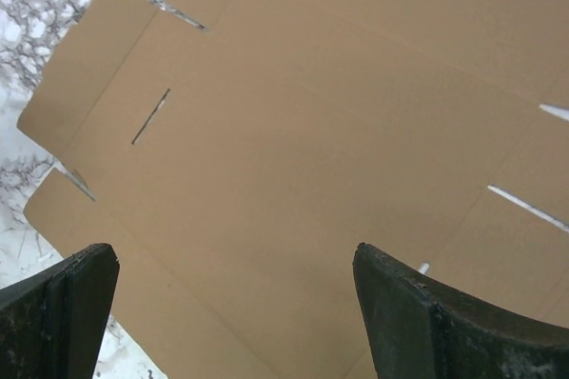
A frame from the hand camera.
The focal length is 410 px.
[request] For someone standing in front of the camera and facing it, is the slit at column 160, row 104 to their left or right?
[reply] right
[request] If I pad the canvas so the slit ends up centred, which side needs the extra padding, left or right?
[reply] left
